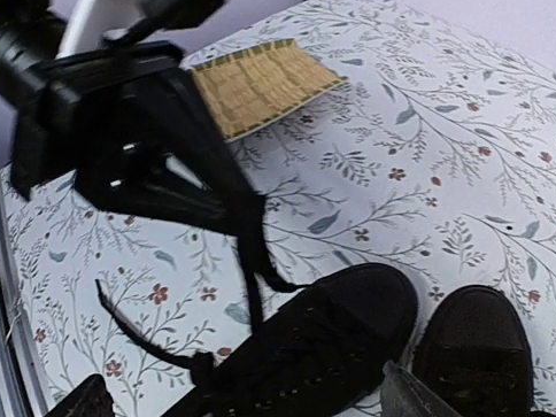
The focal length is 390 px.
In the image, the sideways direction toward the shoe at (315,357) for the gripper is right.
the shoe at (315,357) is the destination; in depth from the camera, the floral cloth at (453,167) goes closer
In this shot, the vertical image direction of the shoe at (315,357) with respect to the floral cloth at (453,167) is down.
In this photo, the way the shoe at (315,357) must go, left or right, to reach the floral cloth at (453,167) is right.
